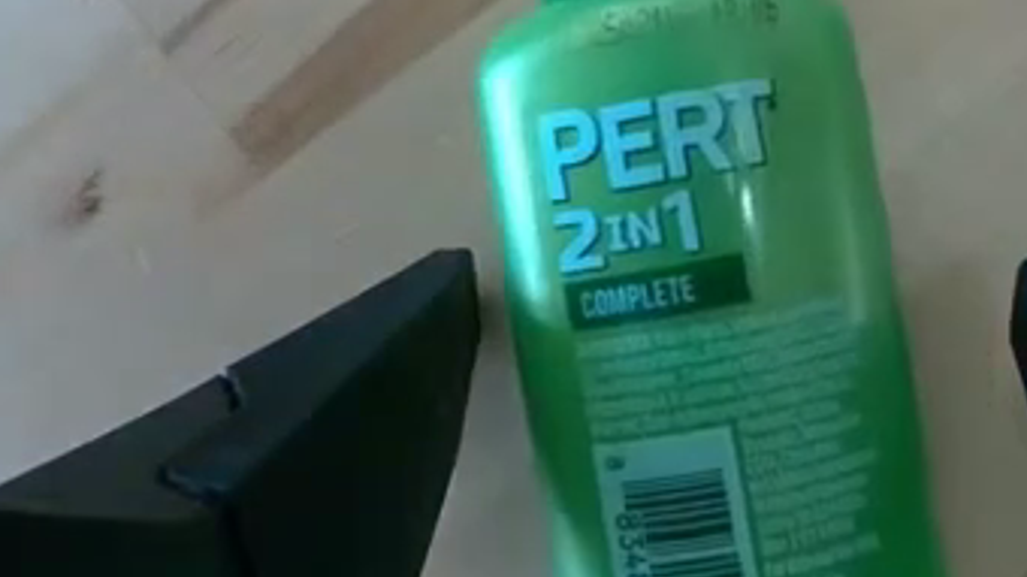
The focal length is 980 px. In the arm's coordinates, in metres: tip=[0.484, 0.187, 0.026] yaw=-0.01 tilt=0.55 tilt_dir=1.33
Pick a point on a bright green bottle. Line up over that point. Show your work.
Bright green bottle: at (681, 291)
Spot straight below the gripper: (746, 318)
Offset right in the picture ≈ -0.012 m
Offset up in the picture ≈ 0.002 m
Picture right, in the arm's axes = (cos(yaw), sin(yaw)) = (cos(-0.01), sin(-0.01)) = (1.000, -0.010)
Picture up, in the arm's axes = (-sin(yaw), cos(yaw)) = (0.010, 1.000)
Move = offset right × picture right + offset up × picture up = -0.012 × (1.000, -0.010) + 0.002 × (0.010, 1.000) = (-0.012, 0.002) m
Target = tip + move = (0.484, 0.187) + (-0.012, 0.002) = (0.472, 0.189) m
Length of the move = √((-0.012)² + 0.002²) = 0.012 m
Lined up already (within 0.02 m)? 0.012 < 0.02, so yes
